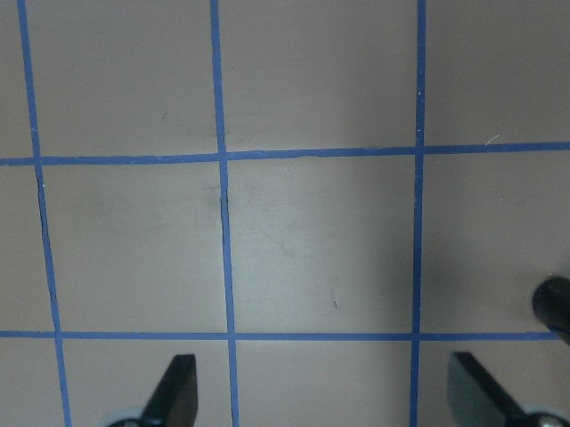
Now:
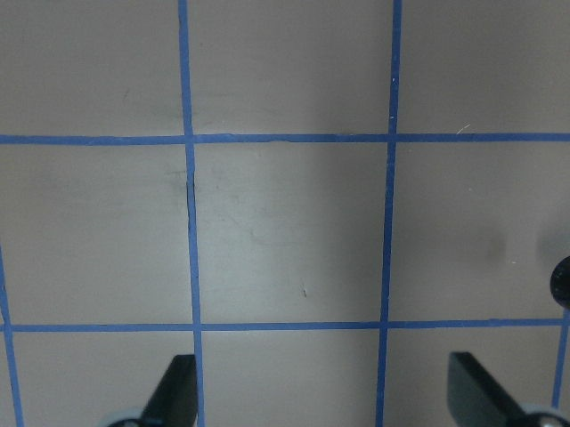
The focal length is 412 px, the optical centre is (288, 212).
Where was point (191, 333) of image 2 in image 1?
[225, 341]
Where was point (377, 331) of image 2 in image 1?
[408, 343]
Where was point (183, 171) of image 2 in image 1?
[218, 186]
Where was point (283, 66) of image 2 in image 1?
[311, 84]
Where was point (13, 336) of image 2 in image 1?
[63, 343]
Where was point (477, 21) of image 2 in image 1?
[504, 33]
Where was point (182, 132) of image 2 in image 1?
[216, 150]
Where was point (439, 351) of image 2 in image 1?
hidden
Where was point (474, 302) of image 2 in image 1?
[508, 315]
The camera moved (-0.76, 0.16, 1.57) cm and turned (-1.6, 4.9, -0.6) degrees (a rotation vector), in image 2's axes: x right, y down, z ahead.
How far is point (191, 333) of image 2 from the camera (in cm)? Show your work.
Match in image 1: (225, 341)
Lens distortion: small
With the camera's turn undone = (225, 341) rotated by (1.6, -4.9, 0.6) degrees = (188, 330)
Shift in x = 188 - 191 = -3 px, too small to triangulate
Estimated depth: about 53.1 cm
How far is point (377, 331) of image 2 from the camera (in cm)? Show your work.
Match in image 1: (408, 343)
Lens distortion: small
With the camera's turn undone = (408, 343) rotated by (1.6, -4.9, 0.6) degrees = (369, 329)
Shift in x = 369 - 377 = -8 px, too small to triangulate
Estimated depth: about 53.6 cm
